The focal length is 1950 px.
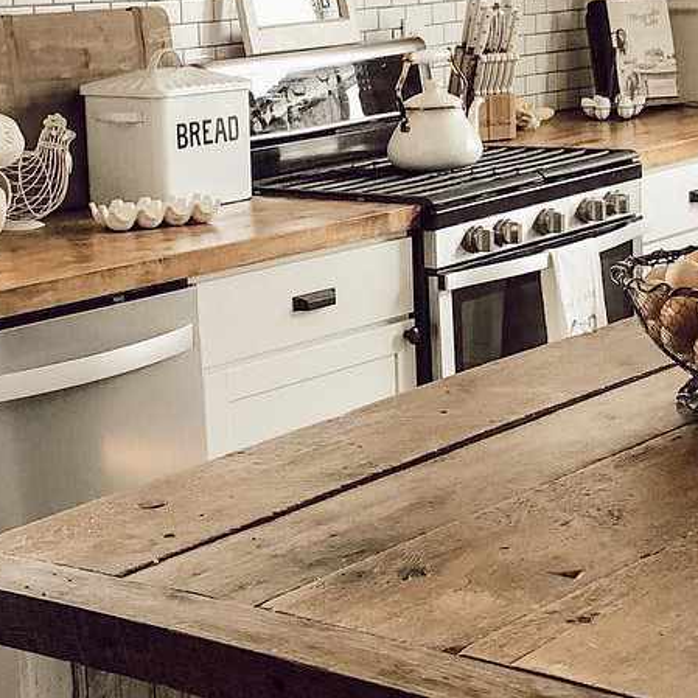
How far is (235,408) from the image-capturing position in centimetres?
381

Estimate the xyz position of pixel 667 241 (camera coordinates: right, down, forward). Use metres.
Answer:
(0.83, -0.28, 5.10)

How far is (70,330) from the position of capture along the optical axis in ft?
11.1

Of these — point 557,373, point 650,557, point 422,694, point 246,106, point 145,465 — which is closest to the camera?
point 422,694

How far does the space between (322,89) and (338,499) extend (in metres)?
2.90

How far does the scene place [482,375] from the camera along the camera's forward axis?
2.75 m

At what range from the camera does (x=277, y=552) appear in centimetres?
194

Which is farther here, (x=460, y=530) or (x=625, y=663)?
(x=460, y=530)

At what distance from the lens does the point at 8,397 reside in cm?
325

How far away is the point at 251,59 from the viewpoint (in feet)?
15.5

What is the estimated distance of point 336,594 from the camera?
71.0 inches

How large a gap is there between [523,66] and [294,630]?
14.0 feet

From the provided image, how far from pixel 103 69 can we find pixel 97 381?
1105 millimetres

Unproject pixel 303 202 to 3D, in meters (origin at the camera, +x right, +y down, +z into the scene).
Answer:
(-0.10, -0.32, 4.29)

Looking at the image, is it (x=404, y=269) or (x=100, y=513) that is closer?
(x=100, y=513)

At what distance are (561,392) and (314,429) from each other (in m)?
0.37

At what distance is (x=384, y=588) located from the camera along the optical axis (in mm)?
1822

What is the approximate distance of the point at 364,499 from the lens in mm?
2124

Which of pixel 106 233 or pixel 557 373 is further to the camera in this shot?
pixel 106 233

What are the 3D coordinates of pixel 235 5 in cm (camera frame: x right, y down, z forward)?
(-28, -84, 476)

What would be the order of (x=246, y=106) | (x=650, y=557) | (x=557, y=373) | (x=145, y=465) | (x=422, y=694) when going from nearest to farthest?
(x=422, y=694) → (x=650, y=557) → (x=557, y=373) → (x=145, y=465) → (x=246, y=106)

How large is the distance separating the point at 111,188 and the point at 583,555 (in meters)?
2.42

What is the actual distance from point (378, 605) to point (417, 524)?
0.85 feet
